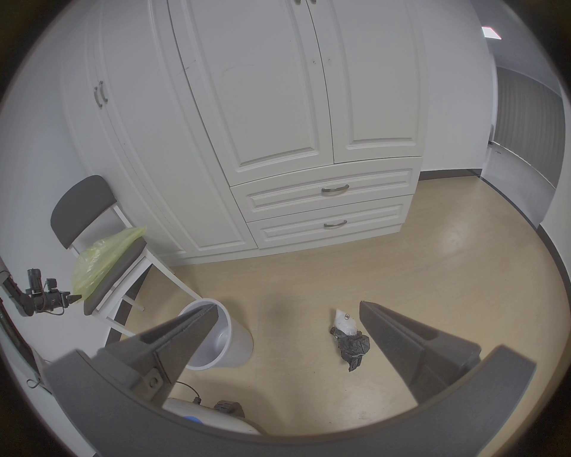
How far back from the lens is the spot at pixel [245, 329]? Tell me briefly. The estimated depth of the spot at pixel [245, 329] from the camera is 52.6 centimetres.
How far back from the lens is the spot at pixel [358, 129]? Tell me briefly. The estimated depth of the spot at pixel [358, 129] from the camera is 42.6 centimetres.
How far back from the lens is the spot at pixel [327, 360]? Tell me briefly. The estimated depth of the spot at pixel [327, 360] from the camera is 43.2 centimetres.
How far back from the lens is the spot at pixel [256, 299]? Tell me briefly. The estimated depth of the spot at pixel [256, 299] from the camera is 67.5 centimetres.
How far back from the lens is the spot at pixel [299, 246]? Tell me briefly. The estimated depth of the spot at pixel [299, 246] from the camera is 81.0 centimetres.
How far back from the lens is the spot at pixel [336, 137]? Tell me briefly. The estimated depth of the spot at pixel [336, 137] from the camera is 44.8 centimetres.
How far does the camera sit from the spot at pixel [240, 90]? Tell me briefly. Along the camera's viewing axis, the spot at pixel [240, 90] is 34.4 centimetres out.
